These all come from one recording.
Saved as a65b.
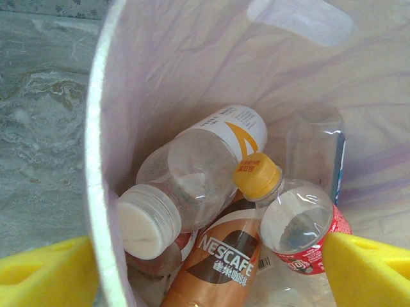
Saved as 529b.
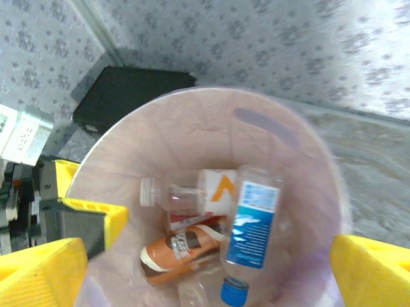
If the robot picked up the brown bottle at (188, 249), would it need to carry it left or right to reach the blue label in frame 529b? right
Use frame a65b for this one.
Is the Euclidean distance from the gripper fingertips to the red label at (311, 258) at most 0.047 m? no
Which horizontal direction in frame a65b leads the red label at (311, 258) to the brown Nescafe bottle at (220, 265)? left
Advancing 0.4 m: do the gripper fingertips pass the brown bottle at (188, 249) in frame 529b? yes
